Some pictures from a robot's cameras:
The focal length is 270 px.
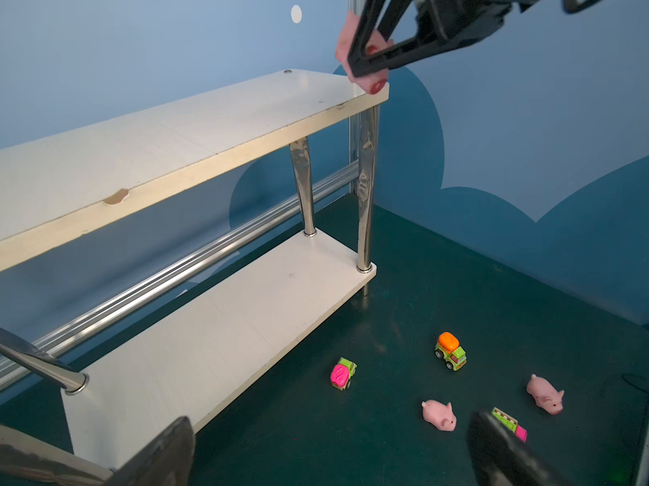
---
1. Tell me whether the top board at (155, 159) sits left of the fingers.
Yes.
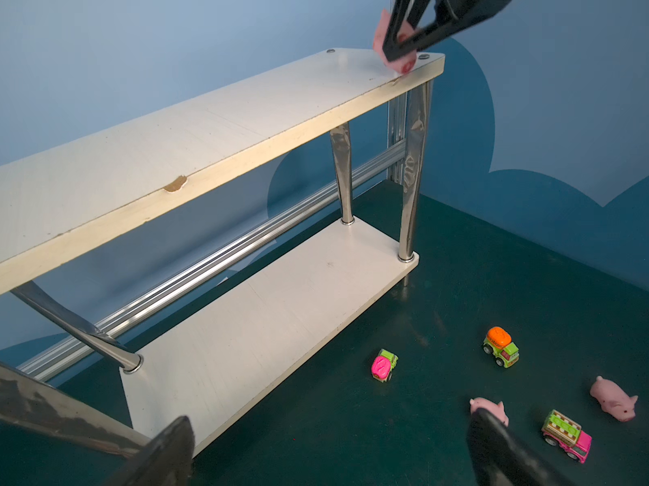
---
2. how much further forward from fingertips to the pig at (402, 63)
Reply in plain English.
Along where the gripper points, the separation between its tips and the pig at (402, 63) is 239 mm.
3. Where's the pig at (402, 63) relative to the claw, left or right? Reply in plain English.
With respect to the fingers, the pig at (402, 63) is located on the right.
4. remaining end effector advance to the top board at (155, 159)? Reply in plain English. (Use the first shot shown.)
Ignoring sideways offset, the top board at (155, 159) is ahead of the fingertips along the gripper's pointing direction by 160 mm.
